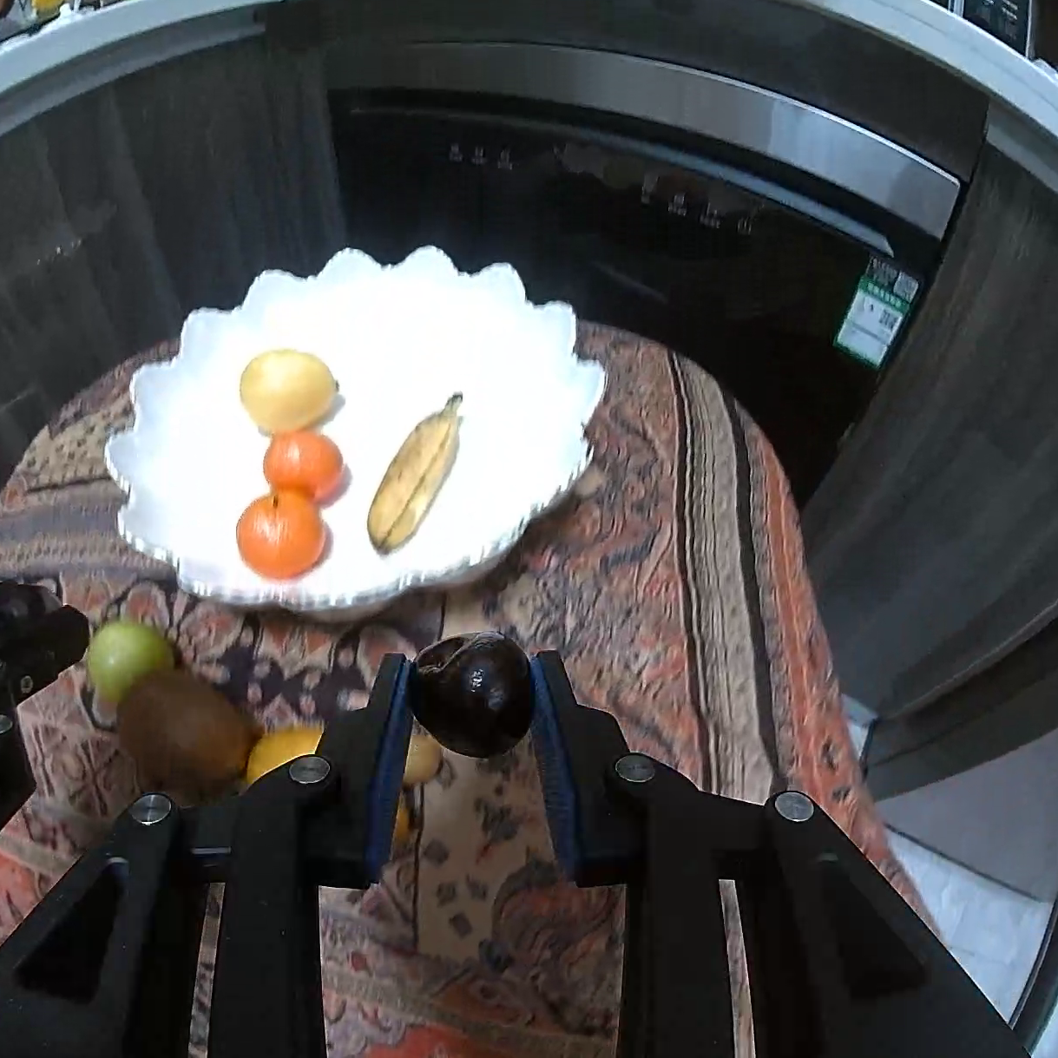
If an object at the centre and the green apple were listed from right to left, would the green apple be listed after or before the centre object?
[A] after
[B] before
A
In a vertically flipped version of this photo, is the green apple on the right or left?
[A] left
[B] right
A
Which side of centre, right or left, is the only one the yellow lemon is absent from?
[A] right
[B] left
A
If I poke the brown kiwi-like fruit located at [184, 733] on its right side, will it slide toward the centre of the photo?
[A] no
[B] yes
A
